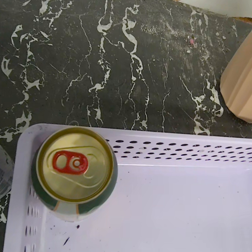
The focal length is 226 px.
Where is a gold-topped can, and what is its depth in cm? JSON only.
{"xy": [75, 166], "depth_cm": 16.5}
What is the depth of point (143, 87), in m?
0.343
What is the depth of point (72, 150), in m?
0.170
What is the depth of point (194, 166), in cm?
32.4
